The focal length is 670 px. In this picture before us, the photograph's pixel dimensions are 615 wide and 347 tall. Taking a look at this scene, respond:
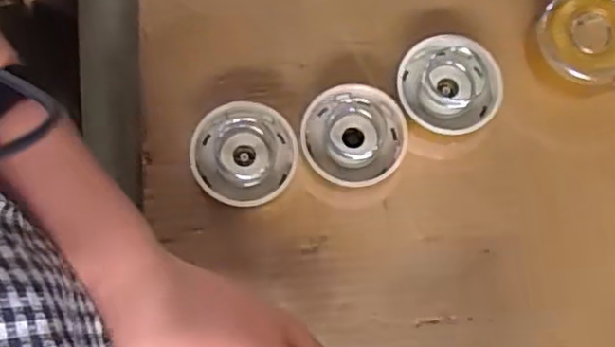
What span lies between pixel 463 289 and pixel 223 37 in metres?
0.233

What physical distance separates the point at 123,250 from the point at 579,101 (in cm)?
31.6

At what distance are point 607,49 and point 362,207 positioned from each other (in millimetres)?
187

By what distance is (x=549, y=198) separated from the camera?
0.448 metres

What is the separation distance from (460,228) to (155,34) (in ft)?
0.801

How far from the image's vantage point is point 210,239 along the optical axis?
437 mm

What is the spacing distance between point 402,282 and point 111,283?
18.8cm

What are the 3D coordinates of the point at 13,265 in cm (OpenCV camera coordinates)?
(-11.7, 3.7, 26.4)

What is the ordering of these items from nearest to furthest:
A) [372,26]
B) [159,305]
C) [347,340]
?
[159,305] → [347,340] → [372,26]

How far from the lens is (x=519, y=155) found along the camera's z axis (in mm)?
455

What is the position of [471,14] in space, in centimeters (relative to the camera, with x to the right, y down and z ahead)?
(11.5, -11.2, 48.1)

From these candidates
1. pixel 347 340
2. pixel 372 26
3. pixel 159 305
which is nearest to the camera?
pixel 159 305

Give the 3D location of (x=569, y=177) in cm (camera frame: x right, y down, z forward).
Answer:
(17.2, 0.3, 45.2)

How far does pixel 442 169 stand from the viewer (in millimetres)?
453

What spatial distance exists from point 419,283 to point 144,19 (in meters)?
0.258

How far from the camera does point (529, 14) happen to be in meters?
0.481

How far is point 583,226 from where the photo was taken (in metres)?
0.443

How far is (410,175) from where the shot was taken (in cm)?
45.1

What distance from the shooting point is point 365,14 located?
480 mm

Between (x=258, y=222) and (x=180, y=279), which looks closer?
(x=180, y=279)

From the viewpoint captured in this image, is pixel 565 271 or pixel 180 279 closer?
pixel 180 279

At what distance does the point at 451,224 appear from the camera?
44.6cm

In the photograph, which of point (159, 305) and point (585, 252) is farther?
point (585, 252)
